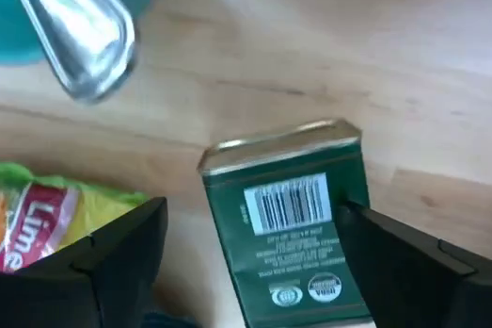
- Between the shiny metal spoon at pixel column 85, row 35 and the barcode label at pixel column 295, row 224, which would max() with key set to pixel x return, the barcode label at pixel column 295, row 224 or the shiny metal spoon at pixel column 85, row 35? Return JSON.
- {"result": "the barcode label"}
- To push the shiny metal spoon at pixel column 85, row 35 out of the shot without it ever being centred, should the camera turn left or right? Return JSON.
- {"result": "right"}
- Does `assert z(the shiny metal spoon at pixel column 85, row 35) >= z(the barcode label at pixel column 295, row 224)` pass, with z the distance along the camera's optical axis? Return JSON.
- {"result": "no"}
